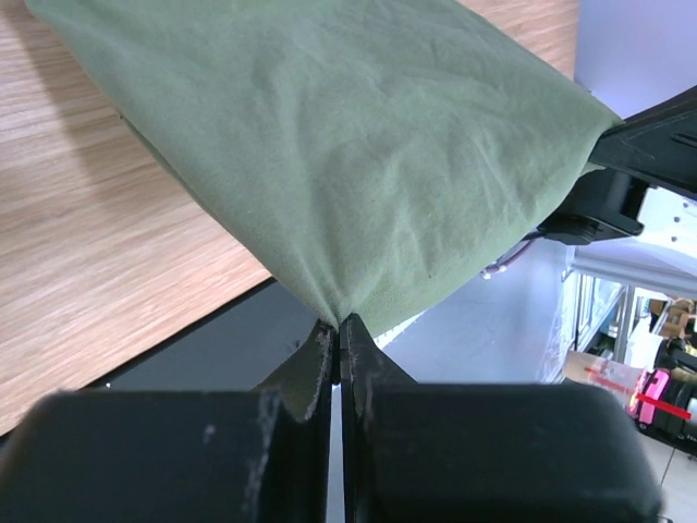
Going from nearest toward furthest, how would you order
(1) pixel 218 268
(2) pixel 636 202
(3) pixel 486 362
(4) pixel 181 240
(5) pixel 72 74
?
(5) pixel 72 74 → (4) pixel 181 240 → (1) pixel 218 268 → (2) pixel 636 202 → (3) pixel 486 362

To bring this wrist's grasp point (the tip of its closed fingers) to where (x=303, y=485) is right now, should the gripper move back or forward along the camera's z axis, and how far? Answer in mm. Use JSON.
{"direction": "back", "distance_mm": 94}

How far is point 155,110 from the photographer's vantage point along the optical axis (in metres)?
0.181

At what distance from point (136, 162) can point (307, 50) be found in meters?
0.108

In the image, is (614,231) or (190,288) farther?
(614,231)

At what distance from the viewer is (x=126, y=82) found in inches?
7.19

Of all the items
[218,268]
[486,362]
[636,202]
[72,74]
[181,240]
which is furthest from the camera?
[486,362]

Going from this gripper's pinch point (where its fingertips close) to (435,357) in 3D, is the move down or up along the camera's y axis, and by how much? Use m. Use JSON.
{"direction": "down", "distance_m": 0.091}

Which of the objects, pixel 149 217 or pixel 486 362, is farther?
pixel 486 362

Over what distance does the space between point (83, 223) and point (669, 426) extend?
5.486m

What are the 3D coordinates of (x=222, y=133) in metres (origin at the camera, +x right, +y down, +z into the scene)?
(-0.055, -0.056, 0.183)

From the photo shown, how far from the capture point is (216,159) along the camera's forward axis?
173mm

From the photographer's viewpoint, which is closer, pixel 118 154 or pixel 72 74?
pixel 72 74

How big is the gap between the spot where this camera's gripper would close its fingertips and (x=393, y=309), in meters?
0.027

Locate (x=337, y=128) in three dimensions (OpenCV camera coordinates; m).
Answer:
(-0.006, -0.064, 0.200)

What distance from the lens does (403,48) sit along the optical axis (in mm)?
227

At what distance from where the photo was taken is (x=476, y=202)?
19.3cm

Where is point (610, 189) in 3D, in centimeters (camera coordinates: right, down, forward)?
(23.5, -6.8, 38.2)

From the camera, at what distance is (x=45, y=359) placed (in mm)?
216

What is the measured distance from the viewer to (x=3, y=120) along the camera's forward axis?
0.184m

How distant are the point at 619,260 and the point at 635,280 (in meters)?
0.041

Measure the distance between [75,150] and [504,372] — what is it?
64.1 centimetres

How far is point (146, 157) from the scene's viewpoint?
22.8cm

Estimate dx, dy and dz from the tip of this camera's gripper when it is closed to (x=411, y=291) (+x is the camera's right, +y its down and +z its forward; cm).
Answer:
(2.8, -0.7, 2.3)

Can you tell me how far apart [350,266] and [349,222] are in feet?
0.065

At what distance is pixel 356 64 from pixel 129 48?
107 millimetres

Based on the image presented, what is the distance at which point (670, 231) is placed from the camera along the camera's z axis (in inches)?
15.25
